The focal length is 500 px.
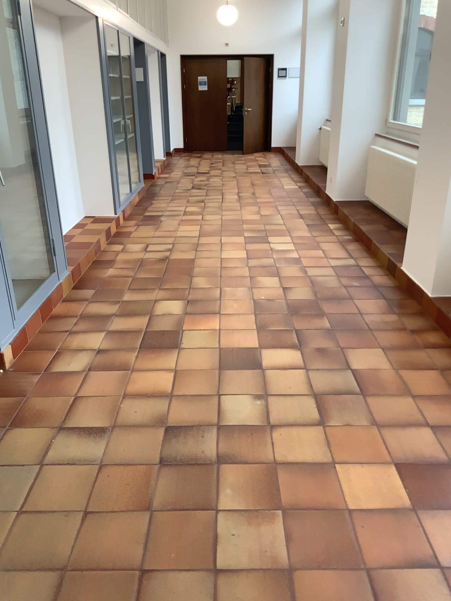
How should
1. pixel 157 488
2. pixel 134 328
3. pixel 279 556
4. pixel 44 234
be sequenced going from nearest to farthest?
pixel 279 556 → pixel 157 488 → pixel 134 328 → pixel 44 234

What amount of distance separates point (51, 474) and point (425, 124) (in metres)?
3.30

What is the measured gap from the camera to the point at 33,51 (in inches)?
130

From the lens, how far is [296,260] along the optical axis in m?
4.55

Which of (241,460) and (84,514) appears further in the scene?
(241,460)

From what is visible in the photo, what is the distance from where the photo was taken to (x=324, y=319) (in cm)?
343

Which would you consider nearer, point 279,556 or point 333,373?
point 279,556

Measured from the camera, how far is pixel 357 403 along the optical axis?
8.22 feet

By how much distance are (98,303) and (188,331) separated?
2.75ft

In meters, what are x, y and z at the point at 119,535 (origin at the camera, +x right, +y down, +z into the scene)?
(-0.37, 0.86, 1.77)

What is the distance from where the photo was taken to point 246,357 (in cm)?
295

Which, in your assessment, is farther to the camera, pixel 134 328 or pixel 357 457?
pixel 134 328

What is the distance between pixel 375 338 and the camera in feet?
10.4

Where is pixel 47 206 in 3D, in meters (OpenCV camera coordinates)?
(-1.30, -0.64, 3.66)

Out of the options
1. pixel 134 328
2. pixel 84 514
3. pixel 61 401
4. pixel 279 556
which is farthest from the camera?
pixel 134 328

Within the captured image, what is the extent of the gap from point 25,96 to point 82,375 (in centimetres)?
199

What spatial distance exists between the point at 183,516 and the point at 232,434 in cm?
51

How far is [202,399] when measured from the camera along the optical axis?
8.38 feet

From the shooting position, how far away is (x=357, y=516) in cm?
184

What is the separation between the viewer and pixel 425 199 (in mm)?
3623

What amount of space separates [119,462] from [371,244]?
365cm

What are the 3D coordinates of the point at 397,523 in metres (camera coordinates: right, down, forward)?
(0.63, 0.84, 1.81)

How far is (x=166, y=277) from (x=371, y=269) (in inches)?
69.5
